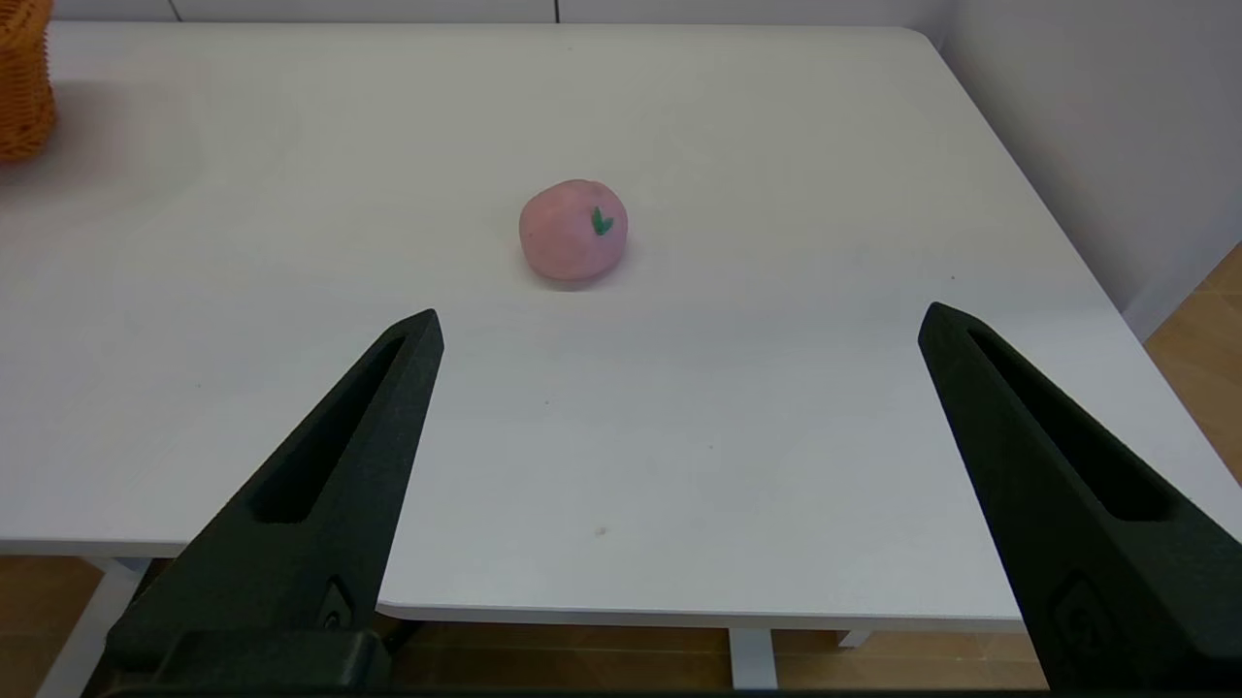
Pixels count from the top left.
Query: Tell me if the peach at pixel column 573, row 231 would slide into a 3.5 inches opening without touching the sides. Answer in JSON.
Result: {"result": true}
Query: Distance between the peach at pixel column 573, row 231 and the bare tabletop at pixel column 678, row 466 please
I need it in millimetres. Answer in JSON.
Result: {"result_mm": 138}
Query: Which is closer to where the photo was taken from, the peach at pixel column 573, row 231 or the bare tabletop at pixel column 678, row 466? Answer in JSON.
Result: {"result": "bare tabletop"}
